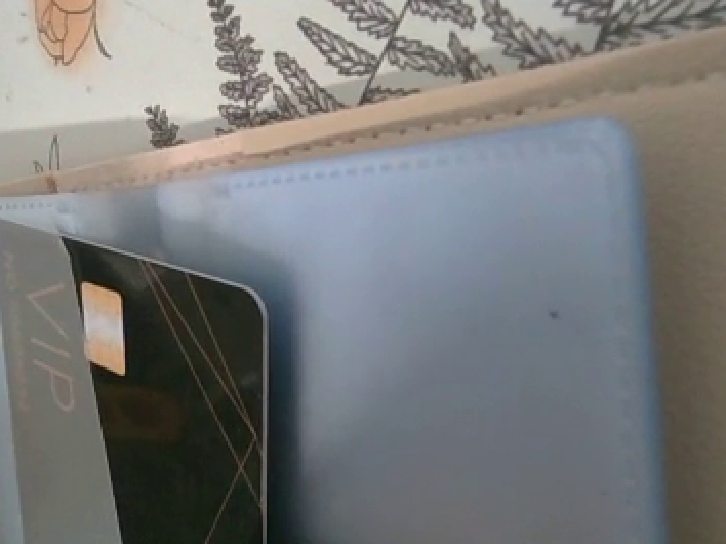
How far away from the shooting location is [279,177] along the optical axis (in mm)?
84

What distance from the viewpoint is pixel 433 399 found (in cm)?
7.6

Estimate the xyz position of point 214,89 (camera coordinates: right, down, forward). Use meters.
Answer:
(-0.018, -0.022, 0.098)

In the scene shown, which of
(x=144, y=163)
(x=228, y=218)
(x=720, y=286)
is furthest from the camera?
(x=144, y=163)

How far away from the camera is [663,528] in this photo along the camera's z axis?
65 millimetres

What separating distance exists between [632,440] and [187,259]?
5.3cm

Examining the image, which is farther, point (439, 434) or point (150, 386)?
point (150, 386)

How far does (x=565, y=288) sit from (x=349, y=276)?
2.2 centimetres

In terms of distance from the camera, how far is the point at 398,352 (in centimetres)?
7.7

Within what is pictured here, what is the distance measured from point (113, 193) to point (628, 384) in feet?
0.217

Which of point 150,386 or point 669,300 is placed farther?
point 150,386

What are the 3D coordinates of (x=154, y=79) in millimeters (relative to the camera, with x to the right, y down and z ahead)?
(-28, -26, 105)

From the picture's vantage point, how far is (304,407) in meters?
0.086

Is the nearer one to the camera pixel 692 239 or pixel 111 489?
pixel 692 239

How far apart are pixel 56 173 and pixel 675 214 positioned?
9.5 cm

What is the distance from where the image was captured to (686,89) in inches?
2.54

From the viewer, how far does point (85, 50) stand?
0.376 feet

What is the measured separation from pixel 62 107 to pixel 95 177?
0.013 meters

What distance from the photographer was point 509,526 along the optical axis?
0.072 metres

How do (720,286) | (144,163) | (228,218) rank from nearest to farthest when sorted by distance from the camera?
(720,286)
(228,218)
(144,163)

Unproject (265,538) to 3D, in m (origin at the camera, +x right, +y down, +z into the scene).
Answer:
(-0.011, 0.030, 0.090)

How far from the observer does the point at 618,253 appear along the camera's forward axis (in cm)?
6.3
